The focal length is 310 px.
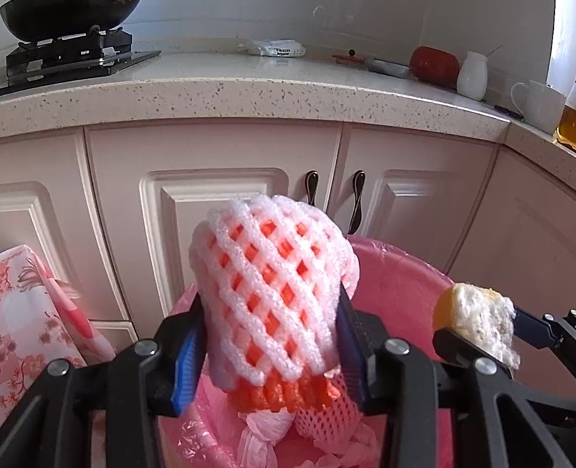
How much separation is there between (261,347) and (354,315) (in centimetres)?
3.1

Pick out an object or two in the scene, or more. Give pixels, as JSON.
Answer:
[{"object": "foam fruit net", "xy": [273, 285]}]

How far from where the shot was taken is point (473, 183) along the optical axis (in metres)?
0.441

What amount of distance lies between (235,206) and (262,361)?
2.23 inches

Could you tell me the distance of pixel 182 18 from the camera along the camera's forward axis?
62.1cm

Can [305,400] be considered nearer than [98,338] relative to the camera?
Yes

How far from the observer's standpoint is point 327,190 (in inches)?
14.94

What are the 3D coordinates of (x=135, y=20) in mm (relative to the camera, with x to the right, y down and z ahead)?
(-395, -557, 586)

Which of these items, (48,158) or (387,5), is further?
(387,5)

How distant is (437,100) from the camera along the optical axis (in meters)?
0.320

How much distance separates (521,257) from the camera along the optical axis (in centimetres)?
38.5

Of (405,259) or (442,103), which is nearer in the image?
(405,259)

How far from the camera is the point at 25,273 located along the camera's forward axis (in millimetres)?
267

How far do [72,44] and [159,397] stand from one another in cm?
54.9

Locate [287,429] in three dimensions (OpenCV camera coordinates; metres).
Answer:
(0.003, 0.219, 0.292)

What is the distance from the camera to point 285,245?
4.22 inches

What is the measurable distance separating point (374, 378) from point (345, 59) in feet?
2.502

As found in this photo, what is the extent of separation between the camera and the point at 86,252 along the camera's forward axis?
34.2cm
